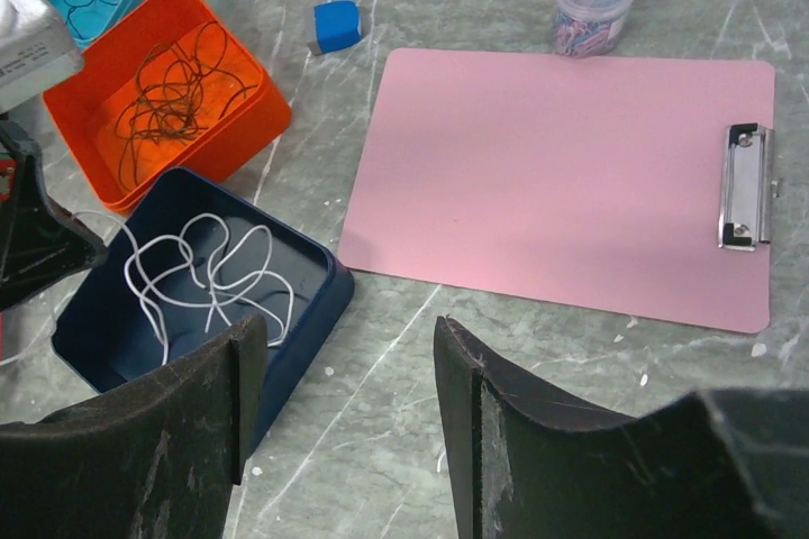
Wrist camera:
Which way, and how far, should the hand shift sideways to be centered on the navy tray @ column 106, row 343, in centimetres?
Left: 23.0 cm
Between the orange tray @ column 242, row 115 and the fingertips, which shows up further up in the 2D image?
The orange tray @ column 242, row 115
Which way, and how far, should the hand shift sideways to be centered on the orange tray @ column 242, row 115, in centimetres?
Left: 10.3 cm
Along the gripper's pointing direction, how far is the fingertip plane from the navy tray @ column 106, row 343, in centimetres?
About 14.5 cm
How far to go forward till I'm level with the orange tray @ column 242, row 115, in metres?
About 0.285 m
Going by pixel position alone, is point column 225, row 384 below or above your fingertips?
Below
